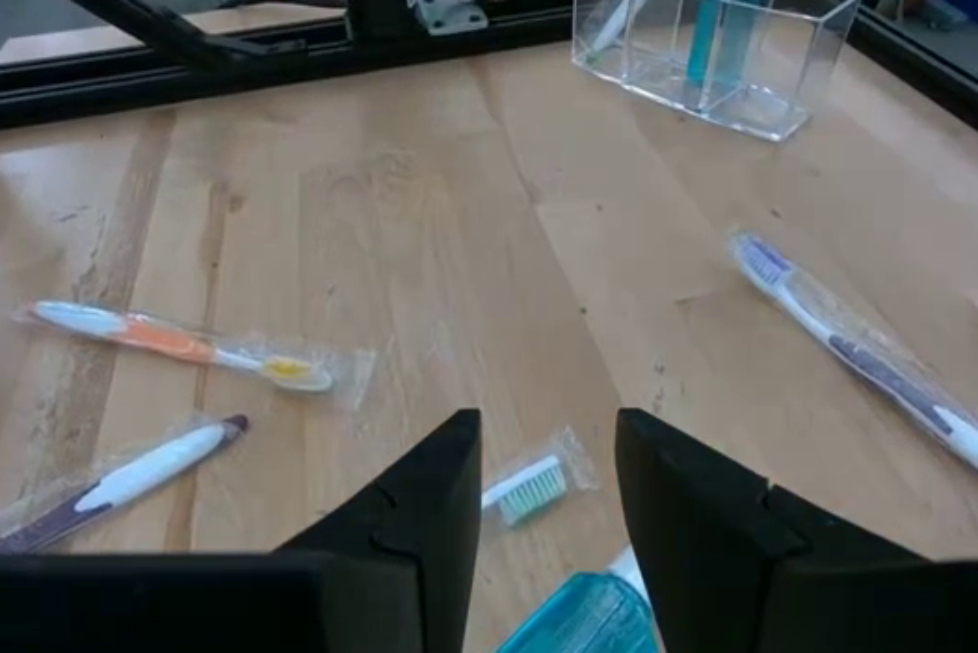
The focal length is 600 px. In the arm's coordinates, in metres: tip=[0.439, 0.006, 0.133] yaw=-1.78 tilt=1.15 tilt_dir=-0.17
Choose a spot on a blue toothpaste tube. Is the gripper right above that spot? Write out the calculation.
Blue toothpaste tube: at (571, 614)
Spot straight below the gripper: (557, 641)
Offset right in the image ≈ 0.004 m
Offset up in the image ≈ 0.008 m
Image right, in the arm's axes = (cos(yaw), sin(yaw)) = (cos(-1.78), sin(-1.78)) = (-0.208, -0.978)
Image up, in the arm's axes = (-sin(yaw), cos(yaw)) = (0.978, -0.208)
Move = offset right × image right + offset up × image up = 0.004 × (-0.208, -0.978) + 0.008 × (0.978, -0.208) = (0.007, -0.006) m
Target = tip + move = (0.439, 0.006) + (0.007, -0.006) = (0.446, 0.000) m
Length of the move = √(0.007² + (-0.006)²) = 0.009 m
Lined up (within 0.02 m)? 0.009 < 0.02, so yes
